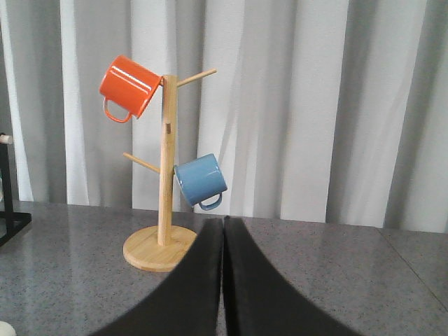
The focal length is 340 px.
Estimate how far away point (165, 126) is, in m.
0.52
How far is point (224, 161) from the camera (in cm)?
69.7
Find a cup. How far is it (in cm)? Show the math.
Position in the image: (129, 84)
Edges: (103, 79), (147, 104)
Apparent size = √((147 − 103)² + (104 − 79)²) = 51 px
True size ≈ 6.8 cm
Depth = focal length × true size ÷ apparent size = 340 × 6.8 ÷ 51 = 45.3 cm
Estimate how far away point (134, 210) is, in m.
0.72
